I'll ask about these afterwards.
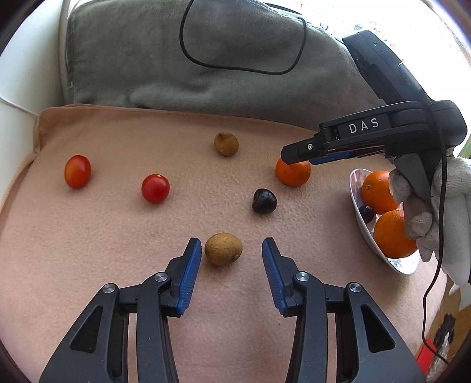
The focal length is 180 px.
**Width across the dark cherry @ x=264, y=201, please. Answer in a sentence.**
Width-wise, the dark cherry @ x=264, y=201 comes in at 0.9 inches.

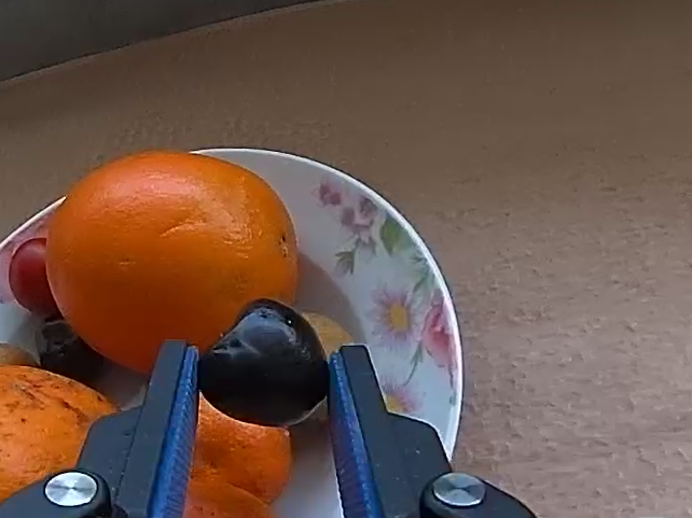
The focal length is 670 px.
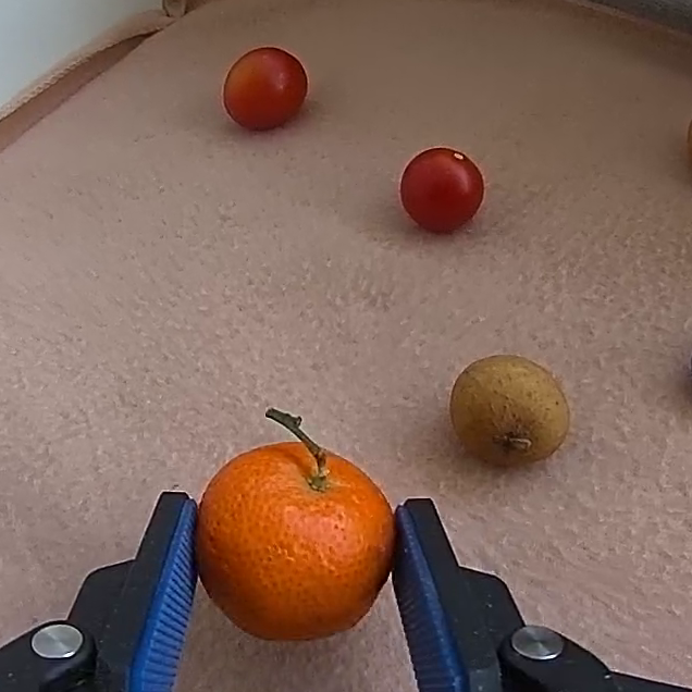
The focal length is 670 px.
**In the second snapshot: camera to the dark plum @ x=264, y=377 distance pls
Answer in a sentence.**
The dark plum @ x=264, y=377 appears at a camera distance of 4.6 inches.

